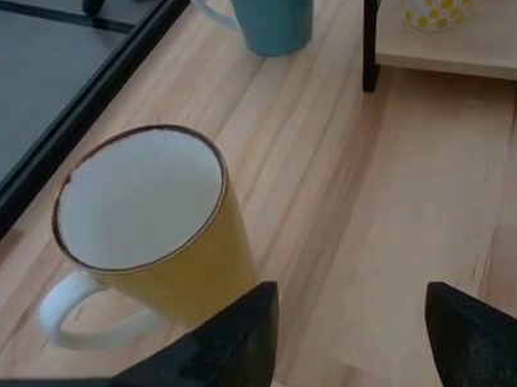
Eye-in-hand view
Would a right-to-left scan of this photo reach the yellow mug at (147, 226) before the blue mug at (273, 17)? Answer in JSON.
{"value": "no"}
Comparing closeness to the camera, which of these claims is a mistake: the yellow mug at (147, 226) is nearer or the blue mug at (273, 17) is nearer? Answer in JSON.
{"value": "the blue mug is nearer"}
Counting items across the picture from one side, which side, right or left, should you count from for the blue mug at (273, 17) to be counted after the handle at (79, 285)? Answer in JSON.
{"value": "left"}
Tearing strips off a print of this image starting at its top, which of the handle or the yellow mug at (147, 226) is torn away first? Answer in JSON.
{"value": "the yellow mug"}
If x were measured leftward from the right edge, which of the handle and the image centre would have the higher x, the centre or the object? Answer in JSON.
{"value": "the object"}
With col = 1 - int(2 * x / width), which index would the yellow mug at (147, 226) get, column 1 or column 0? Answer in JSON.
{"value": "column 1"}
